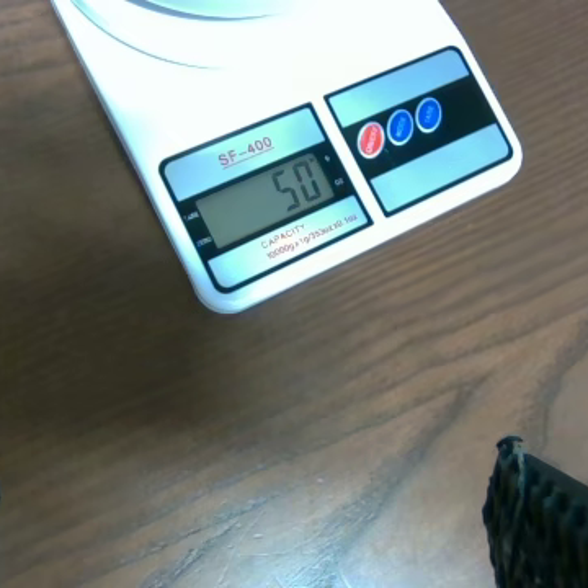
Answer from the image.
How much should the claw move across and up or down to aim at the scale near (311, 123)? Answer in inches. Just the number. Positive means right and up.
Answer: [1.1, 1.6]
Would moving the gripper 3 in in its pointing direction leave it still before the scale? Return a boolean.
Answer: True
